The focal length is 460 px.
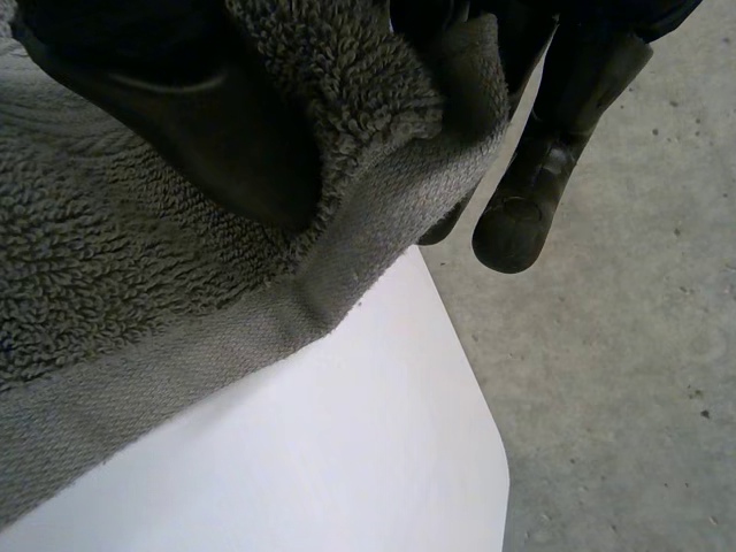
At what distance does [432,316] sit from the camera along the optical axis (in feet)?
1.555

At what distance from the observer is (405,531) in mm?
282

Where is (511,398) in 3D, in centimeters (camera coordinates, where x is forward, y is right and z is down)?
(53.0, 17.3, 14.8)

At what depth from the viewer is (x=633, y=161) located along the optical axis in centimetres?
44.2

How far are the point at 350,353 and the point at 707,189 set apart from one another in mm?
382

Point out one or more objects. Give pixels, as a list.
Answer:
- bunched towel [128,288]

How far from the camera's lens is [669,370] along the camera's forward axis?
46.4cm

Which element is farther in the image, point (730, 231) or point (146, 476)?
point (730, 231)

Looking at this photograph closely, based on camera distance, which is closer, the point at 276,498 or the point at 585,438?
the point at 276,498

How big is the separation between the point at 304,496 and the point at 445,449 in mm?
197

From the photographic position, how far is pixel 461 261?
524 millimetres

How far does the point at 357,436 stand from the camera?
26.7 cm

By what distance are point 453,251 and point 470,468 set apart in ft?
0.762

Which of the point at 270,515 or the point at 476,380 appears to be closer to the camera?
the point at 270,515

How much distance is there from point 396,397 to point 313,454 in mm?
112

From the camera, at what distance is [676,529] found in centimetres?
49.0

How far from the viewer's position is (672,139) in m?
0.427

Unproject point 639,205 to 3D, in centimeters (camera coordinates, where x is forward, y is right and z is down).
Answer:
(44.7, 27.5, -6.7)
